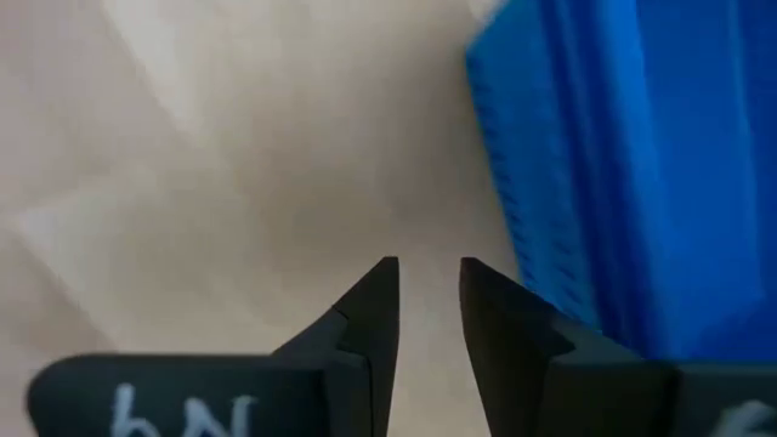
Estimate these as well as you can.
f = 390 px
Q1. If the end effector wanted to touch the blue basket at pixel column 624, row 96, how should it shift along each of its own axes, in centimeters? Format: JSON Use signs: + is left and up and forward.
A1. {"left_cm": -2.8, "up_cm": 5.2, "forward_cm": -3.0}

